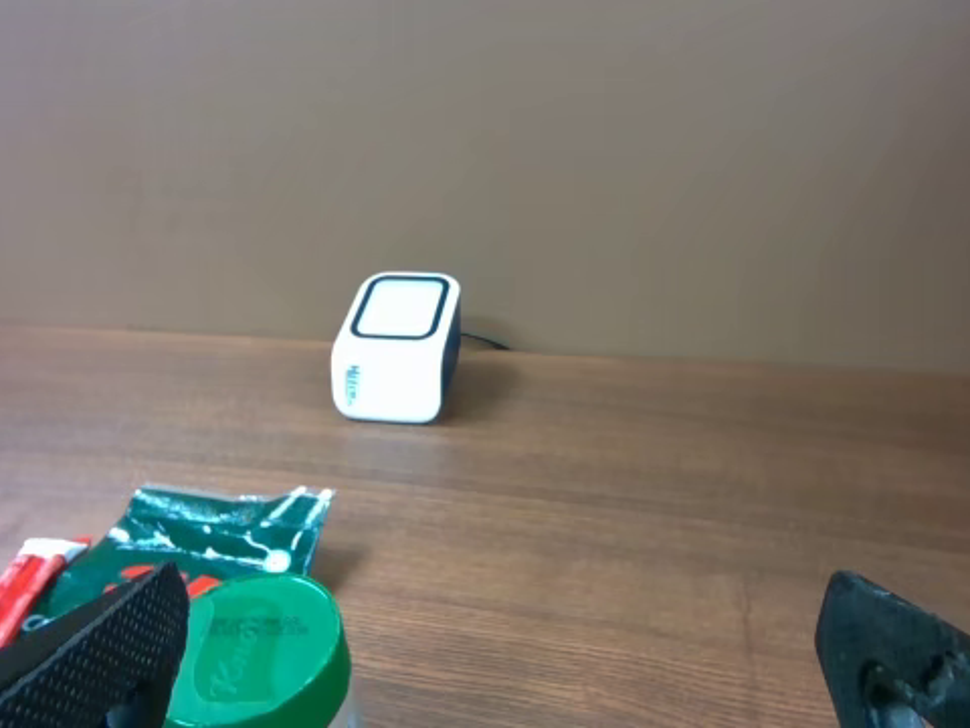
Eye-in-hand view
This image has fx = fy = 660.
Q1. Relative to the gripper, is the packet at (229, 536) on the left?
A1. yes

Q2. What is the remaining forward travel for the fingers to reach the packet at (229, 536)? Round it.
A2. 22 centimeters

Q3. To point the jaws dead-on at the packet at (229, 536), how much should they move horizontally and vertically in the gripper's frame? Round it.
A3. left: 15 centimeters, down: 17 centimeters

